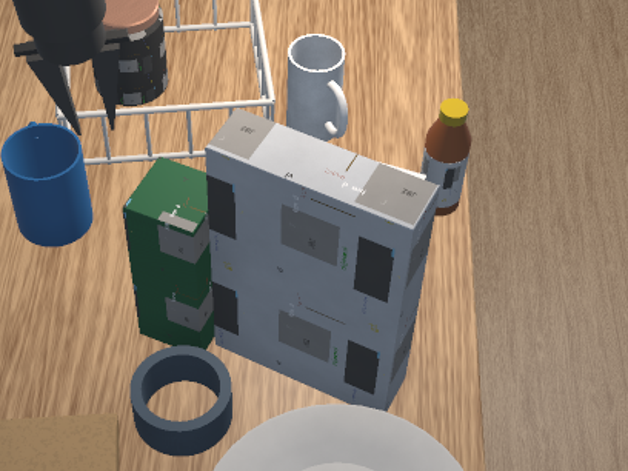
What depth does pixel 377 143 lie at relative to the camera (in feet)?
4.621

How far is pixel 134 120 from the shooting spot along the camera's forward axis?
1418 millimetres

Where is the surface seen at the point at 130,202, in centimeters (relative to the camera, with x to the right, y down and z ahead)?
(-16.8, -3.0, 106.8)

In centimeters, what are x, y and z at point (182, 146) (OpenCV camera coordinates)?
(-15.6, -10.5, 139.3)

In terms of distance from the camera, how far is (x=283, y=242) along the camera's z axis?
1.030 metres

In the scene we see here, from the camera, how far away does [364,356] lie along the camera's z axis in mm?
1098

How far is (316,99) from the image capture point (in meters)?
1.348

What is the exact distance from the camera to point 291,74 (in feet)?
4.398

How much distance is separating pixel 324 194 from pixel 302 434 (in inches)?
11.29

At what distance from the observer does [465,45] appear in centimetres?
246.0

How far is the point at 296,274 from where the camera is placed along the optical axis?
1056mm

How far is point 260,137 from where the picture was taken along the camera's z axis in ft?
3.272

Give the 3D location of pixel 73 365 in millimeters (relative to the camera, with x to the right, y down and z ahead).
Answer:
(-246, 133, 1190)
